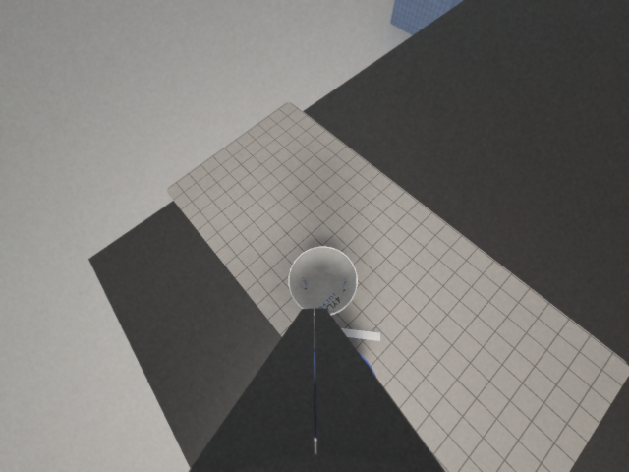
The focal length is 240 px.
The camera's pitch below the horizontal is 69 deg.
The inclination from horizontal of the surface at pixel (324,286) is 0 deg.
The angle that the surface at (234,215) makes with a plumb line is 90 deg.
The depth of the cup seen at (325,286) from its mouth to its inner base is 8.4 centimeters.
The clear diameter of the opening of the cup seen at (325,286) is 6.3 centimeters.
